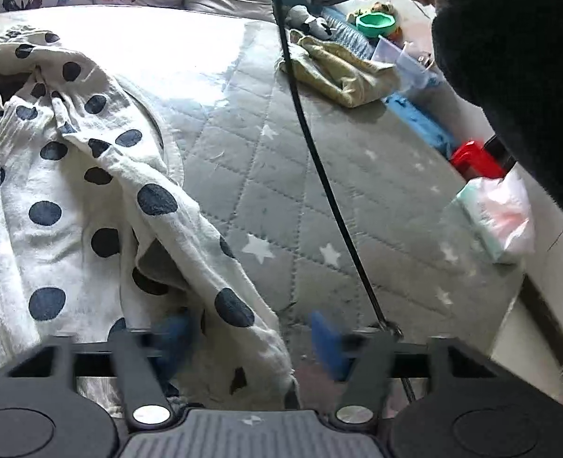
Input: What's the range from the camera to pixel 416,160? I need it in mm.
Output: 468 mm.
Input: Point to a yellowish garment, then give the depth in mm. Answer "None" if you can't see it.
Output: 341,74, 504 mm
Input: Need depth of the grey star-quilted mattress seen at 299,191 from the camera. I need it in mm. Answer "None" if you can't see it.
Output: 290 mm.
